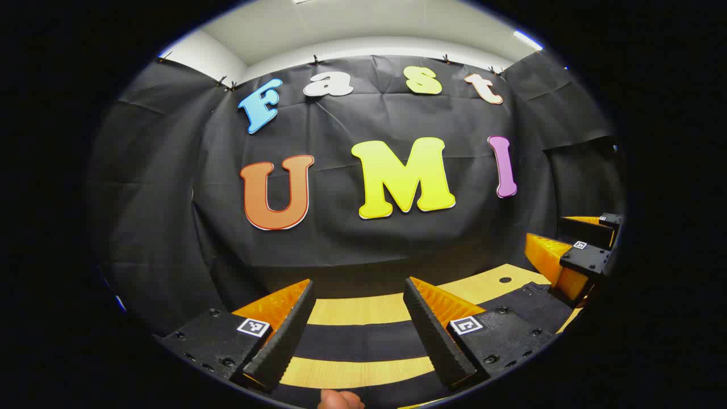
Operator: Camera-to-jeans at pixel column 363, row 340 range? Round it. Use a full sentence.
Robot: The jeans at pixel column 363, row 340 have a depth from the camera of 0.34 m.
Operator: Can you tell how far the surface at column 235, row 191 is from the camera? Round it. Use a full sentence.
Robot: The camera's distance to the surface at column 235, row 191 comes out to 0.62 m.
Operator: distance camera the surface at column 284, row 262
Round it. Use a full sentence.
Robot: In camera coordinates, the surface at column 284, row 262 has a depth of 0.59 m.
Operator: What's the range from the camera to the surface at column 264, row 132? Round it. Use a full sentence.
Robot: From the lens, the surface at column 264, row 132 is about 0.62 m away.
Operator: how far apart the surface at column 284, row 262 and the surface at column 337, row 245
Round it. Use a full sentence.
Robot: The actual distance between the surface at column 284, row 262 and the surface at column 337, row 245 is close to 0.21 m.
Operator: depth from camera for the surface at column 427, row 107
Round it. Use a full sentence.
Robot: In camera coordinates, the surface at column 427, row 107 has a depth of 0.61 m.
